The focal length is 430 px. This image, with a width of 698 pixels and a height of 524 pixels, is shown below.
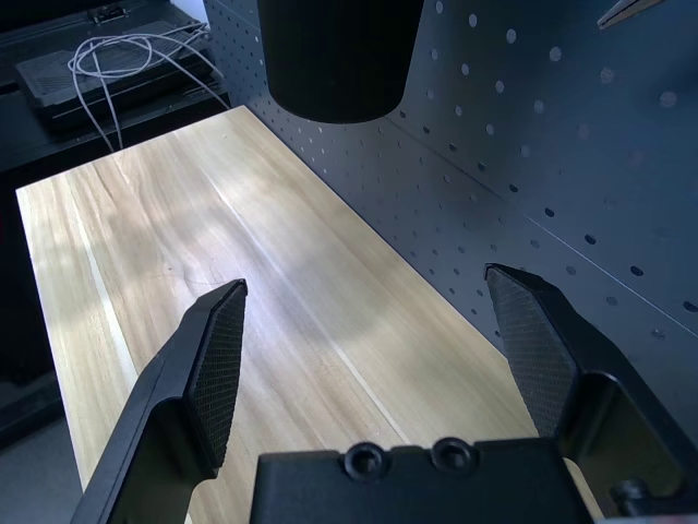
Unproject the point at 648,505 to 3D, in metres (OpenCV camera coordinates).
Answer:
(0.044, 0.035, 0.062)

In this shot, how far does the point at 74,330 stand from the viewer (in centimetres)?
34.0

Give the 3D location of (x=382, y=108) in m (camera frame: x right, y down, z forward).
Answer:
(0.015, -0.061, 0.170)

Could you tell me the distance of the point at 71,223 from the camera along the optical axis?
420 millimetres

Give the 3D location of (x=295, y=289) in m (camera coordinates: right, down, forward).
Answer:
(-0.041, 0.022, 0.360)

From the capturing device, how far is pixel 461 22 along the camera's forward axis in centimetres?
20.8

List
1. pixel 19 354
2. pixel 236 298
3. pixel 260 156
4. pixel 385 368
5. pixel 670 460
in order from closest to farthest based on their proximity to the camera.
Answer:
pixel 670 460 → pixel 236 298 → pixel 385 368 → pixel 260 156 → pixel 19 354

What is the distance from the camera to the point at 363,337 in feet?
1.084

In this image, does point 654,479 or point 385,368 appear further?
point 385,368

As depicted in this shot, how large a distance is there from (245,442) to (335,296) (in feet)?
0.426

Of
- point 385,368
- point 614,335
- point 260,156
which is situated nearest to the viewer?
point 614,335

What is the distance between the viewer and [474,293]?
0.309m

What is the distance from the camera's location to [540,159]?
0.682 feet

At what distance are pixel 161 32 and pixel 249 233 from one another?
0.643m

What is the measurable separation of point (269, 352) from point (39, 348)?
0.693 metres

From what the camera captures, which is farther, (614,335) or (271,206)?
(271,206)

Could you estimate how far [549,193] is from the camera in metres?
0.213

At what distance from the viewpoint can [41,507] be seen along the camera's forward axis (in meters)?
0.680

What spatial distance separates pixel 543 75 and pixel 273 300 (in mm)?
248

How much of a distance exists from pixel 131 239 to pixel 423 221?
27.2cm

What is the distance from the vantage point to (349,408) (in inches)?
11.67

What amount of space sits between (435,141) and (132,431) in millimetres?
240
